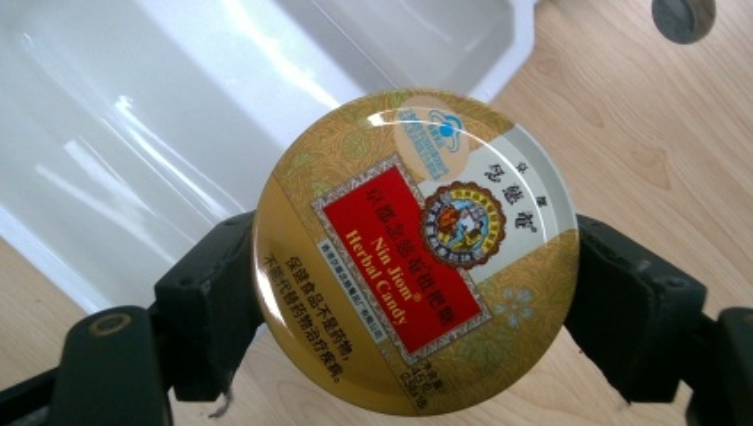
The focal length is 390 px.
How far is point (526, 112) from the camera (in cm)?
26.2
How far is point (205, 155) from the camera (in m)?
0.244
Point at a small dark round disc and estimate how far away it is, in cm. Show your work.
Position in the image: (684, 20)
Endpoints: (654, 22), (713, 22)
Apparent size = 713 - 654 = 59 px
Physical size ≈ 4.4 cm
Depth = focal length × physical size / apparent size = 390 × 4.4 / 59 = 29.1 cm
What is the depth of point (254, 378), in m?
0.247
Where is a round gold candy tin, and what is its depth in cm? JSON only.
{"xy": [418, 249], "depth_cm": 7.8}
